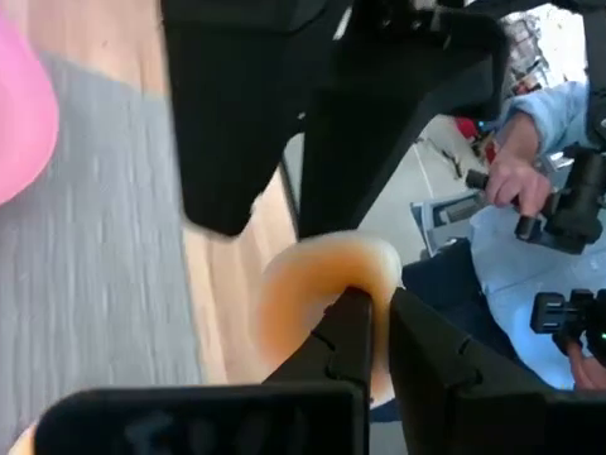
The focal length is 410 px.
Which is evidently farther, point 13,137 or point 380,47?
point 13,137

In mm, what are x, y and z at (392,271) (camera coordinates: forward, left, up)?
(104, -23, -11)

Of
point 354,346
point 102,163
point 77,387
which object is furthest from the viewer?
point 102,163

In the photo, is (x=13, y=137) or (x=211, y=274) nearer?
(x=13, y=137)

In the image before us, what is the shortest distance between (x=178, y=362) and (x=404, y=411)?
0.942 feet

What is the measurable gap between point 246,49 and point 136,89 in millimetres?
390

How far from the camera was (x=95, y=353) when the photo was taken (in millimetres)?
293

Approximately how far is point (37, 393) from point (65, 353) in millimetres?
27

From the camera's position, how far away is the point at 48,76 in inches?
14.07

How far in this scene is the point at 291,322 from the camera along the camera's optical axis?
115mm

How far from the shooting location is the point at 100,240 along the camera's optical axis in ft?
1.079

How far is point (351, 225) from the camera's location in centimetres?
12.3

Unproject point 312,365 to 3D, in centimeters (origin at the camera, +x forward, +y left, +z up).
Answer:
(6.4, -0.2, -2.2)

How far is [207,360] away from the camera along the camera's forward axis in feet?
1.161

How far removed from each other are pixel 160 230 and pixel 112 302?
8.0 cm

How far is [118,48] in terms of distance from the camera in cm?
42.9

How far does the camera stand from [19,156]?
0.295 meters

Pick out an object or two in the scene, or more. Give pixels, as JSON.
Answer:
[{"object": "person", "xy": [523, 180]}]
